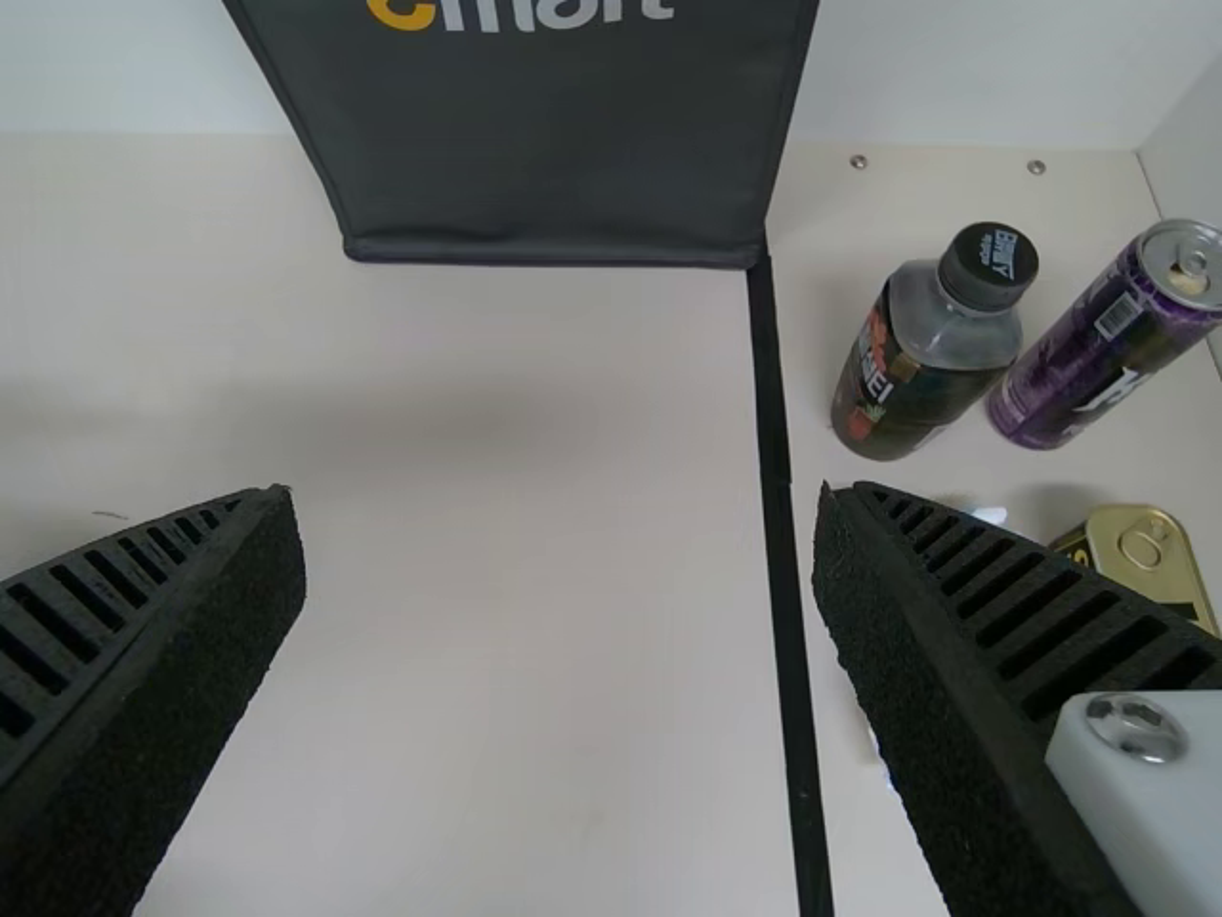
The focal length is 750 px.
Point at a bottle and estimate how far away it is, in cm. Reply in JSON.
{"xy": [940, 339], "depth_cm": 37.2}
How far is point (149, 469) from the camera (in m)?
0.471
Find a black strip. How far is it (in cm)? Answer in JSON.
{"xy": [770, 390], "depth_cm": 50.6}
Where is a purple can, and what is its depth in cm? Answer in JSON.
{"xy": [1156, 300], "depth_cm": 36.4}
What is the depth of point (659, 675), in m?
0.426
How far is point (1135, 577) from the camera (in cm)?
41.6
